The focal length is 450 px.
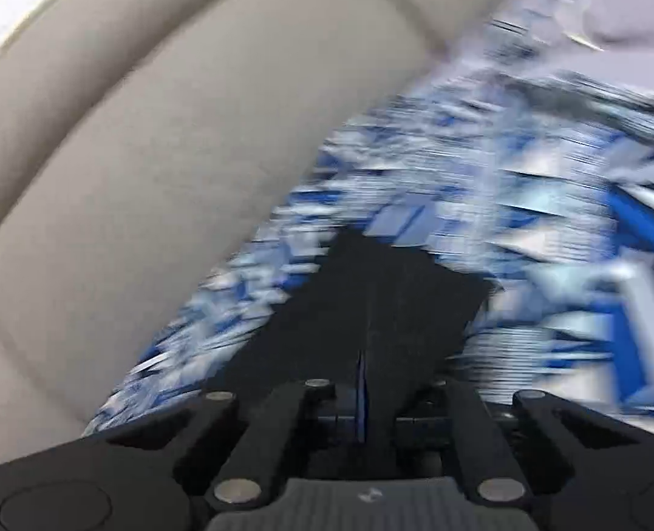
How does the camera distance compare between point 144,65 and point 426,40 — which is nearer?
point 144,65

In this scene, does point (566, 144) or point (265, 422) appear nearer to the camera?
point (265, 422)

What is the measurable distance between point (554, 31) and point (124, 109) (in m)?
0.45

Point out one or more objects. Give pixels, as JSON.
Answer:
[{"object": "black pants", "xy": [389, 290]}]

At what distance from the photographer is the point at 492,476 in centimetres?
5.9

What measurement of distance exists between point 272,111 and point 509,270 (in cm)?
35.9

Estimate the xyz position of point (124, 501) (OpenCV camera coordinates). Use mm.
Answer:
(-29, 33, 53)

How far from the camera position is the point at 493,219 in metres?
0.22

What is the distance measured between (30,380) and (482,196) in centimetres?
51.9

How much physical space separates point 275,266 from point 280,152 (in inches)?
6.88

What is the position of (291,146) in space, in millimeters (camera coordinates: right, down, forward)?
(-40, -129, 480)

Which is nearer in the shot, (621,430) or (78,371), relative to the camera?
(621,430)

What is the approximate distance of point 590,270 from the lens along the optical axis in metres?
0.16

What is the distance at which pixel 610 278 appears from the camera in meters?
0.15

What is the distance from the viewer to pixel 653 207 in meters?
0.15

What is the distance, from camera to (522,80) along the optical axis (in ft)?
0.97

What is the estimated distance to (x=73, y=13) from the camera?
1.377 ft

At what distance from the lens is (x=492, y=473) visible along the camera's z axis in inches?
2.37
